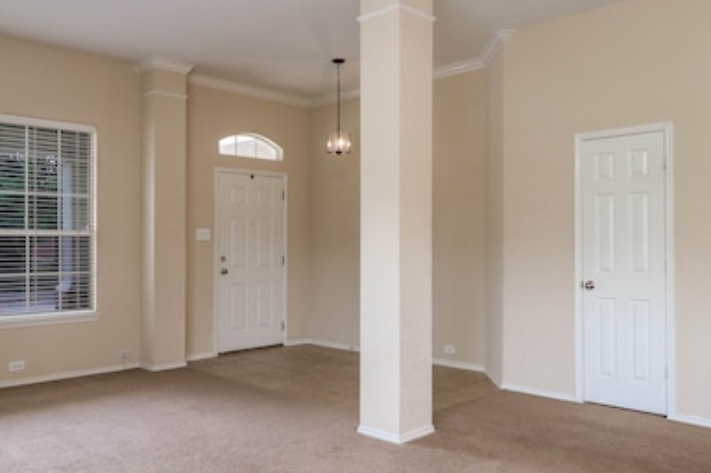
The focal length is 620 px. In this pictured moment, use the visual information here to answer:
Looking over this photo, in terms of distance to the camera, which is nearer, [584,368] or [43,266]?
[584,368]

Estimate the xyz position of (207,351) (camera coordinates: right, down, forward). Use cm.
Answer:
(-163, 128, 688)

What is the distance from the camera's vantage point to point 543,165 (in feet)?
16.4

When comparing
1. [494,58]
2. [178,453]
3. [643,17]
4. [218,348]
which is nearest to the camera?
[178,453]

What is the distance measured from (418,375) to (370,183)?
4.25 feet

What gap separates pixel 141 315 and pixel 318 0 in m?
3.66

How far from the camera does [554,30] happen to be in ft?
16.2

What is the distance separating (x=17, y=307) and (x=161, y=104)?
2.35m

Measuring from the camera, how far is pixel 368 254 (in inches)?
159

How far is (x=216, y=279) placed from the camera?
7.01 meters

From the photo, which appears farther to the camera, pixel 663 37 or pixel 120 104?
pixel 120 104

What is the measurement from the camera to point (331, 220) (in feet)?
25.3

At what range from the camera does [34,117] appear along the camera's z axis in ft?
18.8

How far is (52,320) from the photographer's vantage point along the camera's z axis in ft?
19.0

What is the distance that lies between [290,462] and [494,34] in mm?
3823

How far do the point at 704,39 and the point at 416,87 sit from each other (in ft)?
6.75

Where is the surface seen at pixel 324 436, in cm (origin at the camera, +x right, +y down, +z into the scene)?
(-20, 131, 402)

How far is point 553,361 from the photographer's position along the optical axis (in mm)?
4948

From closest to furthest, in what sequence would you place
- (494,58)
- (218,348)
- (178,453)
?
1. (178,453)
2. (494,58)
3. (218,348)

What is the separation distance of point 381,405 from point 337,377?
192 cm

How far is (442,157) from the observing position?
6.39 metres

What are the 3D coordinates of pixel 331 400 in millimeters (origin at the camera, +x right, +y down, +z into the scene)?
(-189, 1330, 4989)

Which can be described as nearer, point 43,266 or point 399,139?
point 399,139
